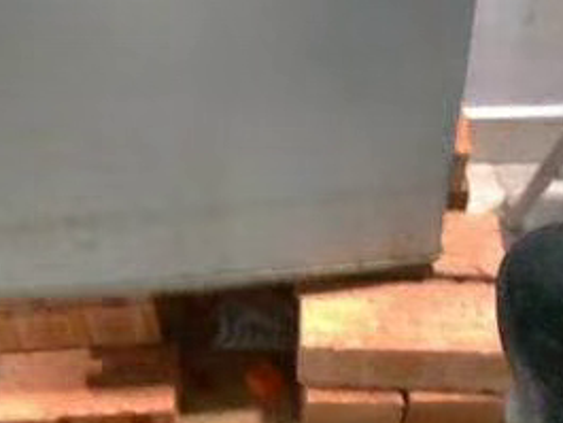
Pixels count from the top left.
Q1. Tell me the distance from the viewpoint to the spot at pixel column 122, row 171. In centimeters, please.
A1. 68.9

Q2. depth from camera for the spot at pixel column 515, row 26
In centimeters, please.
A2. 111.5

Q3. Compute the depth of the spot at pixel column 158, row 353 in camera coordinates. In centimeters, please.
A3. 90.5

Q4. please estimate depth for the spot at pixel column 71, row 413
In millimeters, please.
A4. 853

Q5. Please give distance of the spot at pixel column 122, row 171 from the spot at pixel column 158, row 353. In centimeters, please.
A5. 28.5

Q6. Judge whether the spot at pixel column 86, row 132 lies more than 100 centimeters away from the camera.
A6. No.

